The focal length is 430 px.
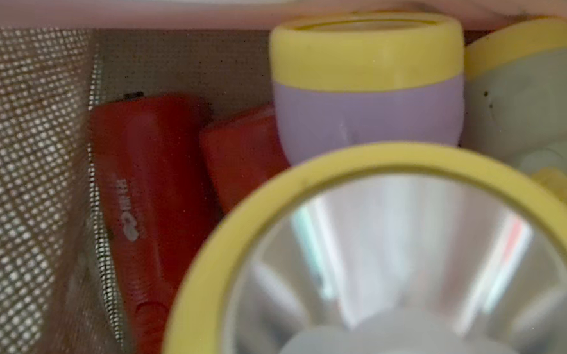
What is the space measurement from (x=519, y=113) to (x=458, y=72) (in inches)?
0.85

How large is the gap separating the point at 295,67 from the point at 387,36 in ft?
0.072

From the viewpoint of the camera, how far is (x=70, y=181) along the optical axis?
16.7 cm

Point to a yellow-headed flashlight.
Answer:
[408,315]

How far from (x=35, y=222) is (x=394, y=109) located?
11.6cm

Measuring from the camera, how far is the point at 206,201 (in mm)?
164

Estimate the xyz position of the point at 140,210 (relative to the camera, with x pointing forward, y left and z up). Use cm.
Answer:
(16.0, 4.4, -0.9)

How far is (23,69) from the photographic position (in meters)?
0.151

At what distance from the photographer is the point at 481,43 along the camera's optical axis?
109mm

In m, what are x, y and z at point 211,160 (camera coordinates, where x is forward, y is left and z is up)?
(0.148, 0.021, 0.006)

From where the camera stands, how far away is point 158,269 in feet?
0.535

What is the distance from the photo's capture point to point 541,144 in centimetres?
10.1

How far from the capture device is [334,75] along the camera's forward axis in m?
0.094

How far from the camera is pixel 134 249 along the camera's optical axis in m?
0.163
